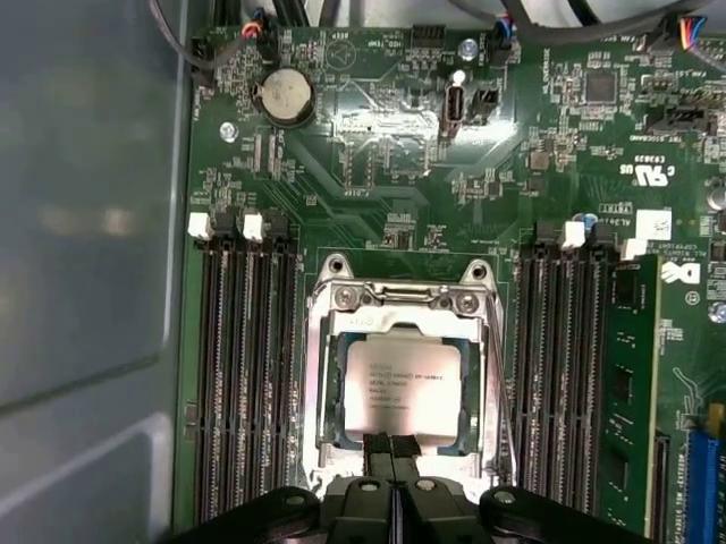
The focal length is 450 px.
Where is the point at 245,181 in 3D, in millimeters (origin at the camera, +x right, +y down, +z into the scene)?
(-47, -39, 181)

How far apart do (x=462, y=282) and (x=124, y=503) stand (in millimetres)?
147

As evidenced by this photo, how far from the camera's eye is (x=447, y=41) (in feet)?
0.579

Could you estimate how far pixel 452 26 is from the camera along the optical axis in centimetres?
19.0

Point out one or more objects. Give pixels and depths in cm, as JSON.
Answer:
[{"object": "coin battery", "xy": [285, 93], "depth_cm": 17.4}]

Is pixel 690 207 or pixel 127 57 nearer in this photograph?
pixel 127 57

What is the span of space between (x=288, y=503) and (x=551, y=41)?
0.580 feet

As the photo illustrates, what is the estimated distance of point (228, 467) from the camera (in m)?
0.179

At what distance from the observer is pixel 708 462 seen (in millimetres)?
161

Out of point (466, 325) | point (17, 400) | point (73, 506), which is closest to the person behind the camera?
point (17, 400)

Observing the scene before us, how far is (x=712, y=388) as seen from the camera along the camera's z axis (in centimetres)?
17.0

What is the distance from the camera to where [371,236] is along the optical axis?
0.178 m

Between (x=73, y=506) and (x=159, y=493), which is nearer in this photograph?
(x=73, y=506)

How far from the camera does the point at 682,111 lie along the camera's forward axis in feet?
0.535

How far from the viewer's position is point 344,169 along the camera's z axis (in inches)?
7.03

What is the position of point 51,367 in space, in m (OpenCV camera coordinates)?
(-0.081, 0.023, 0.116)

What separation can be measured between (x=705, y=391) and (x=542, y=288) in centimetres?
7.4

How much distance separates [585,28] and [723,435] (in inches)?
6.17
